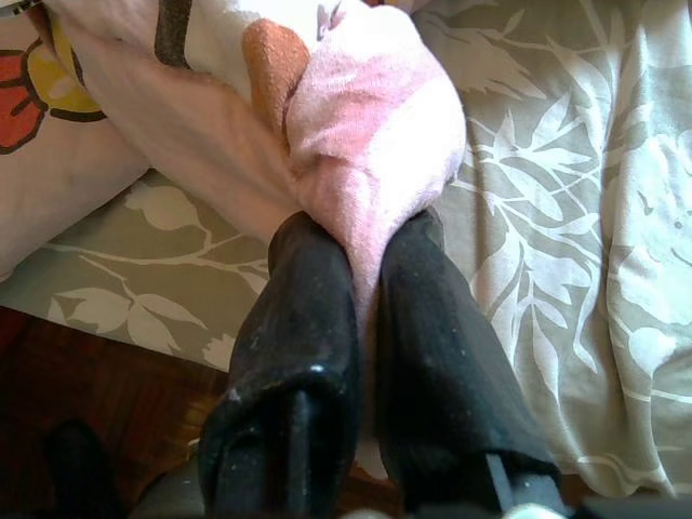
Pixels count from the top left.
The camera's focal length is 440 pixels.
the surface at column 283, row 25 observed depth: 3 in
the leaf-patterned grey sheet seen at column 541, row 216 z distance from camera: 10 in
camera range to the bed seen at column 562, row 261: 10 in
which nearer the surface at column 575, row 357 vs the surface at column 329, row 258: the surface at column 329, row 258
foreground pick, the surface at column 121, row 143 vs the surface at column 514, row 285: the surface at column 121, row 143
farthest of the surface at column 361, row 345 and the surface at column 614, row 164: the surface at column 614, row 164
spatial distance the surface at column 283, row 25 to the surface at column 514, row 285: 8 in
